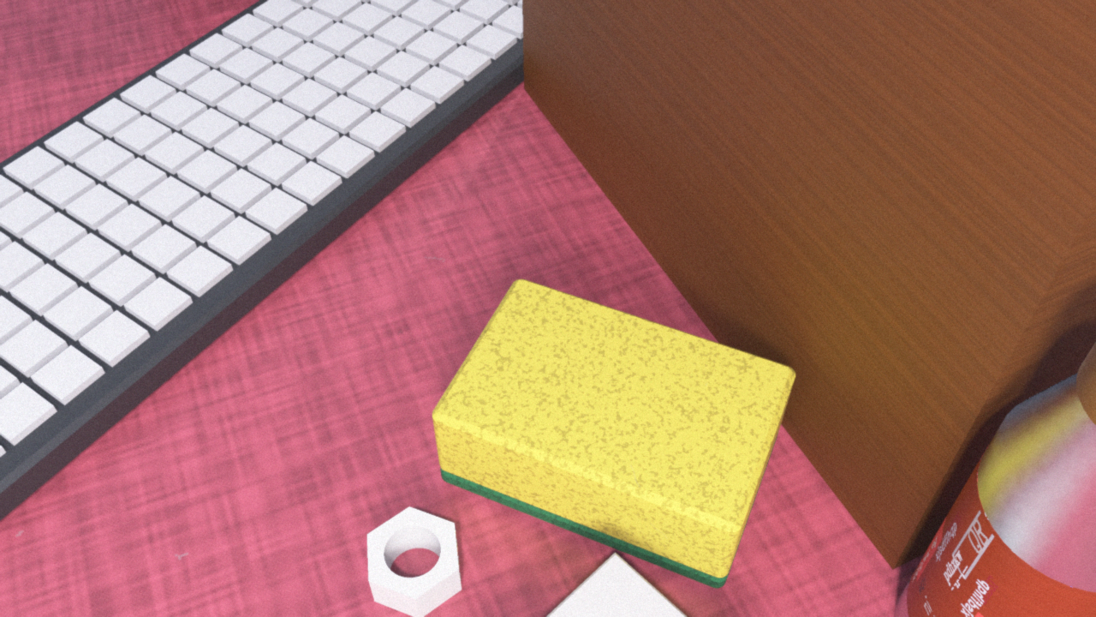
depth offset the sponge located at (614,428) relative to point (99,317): -0.055 m
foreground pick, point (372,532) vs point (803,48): Point (803,48)
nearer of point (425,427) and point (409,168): Point (425,427)
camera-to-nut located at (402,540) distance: 0.308 m
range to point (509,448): 0.296 m
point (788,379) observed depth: 0.310 m
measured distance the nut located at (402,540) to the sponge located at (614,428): 0.072 m
